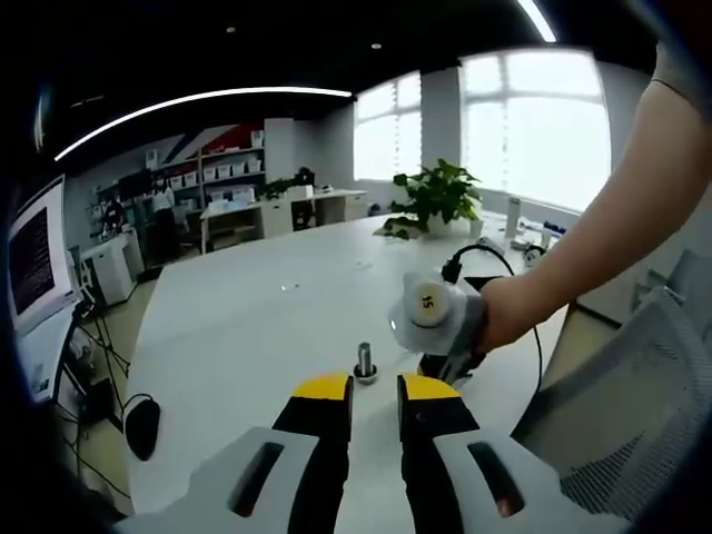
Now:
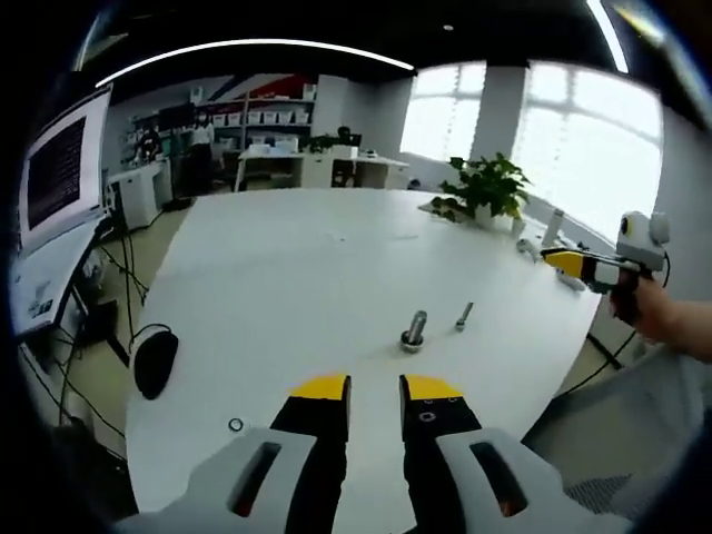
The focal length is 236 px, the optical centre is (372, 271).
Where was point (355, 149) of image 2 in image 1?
[310, 188]
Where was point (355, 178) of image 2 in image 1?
[317, 216]
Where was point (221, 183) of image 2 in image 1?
[189, 245]
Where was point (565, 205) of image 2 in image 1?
[524, 190]
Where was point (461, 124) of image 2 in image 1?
[406, 139]
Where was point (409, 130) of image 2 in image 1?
[359, 157]
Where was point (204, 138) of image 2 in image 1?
[164, 203]
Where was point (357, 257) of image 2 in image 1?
[313, 299]
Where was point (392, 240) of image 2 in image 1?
[347, 274]
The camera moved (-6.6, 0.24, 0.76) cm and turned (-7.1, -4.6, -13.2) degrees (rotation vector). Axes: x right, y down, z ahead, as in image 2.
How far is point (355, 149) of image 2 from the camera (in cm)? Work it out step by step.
In image 1: (310, 188)
Lens distortion: too large to triangulate
Depth ≈ 295.7 cm
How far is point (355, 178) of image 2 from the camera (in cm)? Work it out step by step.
In image 1: (317, 216)
Lens distortion: small
Without the rotation = (317, 216) rotated by (7.1, 4.6, 13.2) degrees = (352, 176)
Parallax in x = 352 - 355 = -3 px, too small to triangulate
Depth ≈ 397.7 cm
